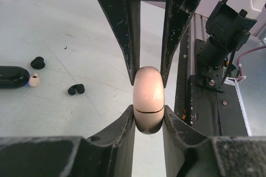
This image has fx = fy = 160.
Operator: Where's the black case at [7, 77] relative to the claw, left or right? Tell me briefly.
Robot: To reach the black case at [7, 77], the hand has to go left.
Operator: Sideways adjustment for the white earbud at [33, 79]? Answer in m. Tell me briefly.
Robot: The side-to-side move that centers the gripper on the white earbud at [33, 79] is 0.189m left.
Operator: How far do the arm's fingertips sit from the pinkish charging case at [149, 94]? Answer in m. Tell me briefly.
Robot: From the end effector fingertips to the pinkish charging case at [149, 94] it is 0.042m.
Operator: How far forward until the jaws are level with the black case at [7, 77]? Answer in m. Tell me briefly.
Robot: The axial distance from the jaws to the black case at [7, 77] is 0.084m.
